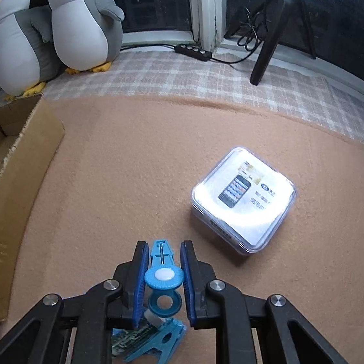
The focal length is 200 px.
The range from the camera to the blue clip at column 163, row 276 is 9.1cm.
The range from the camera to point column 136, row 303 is 6.6cm.
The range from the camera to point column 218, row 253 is 15.2cm.
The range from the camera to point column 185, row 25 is 30.7cm.
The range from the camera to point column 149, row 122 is 21.9cm.
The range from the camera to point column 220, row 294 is 7.1cm.
